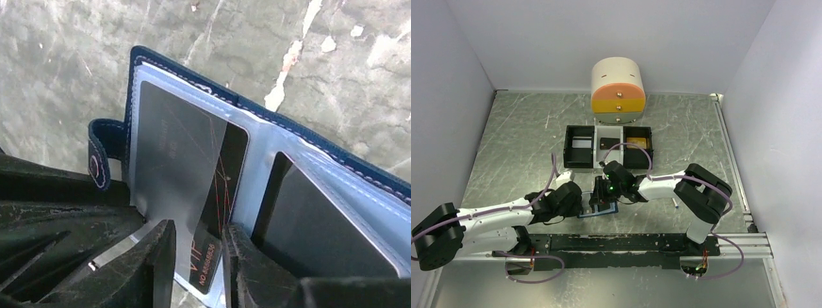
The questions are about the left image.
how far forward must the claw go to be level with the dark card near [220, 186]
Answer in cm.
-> 0.8 centimetres
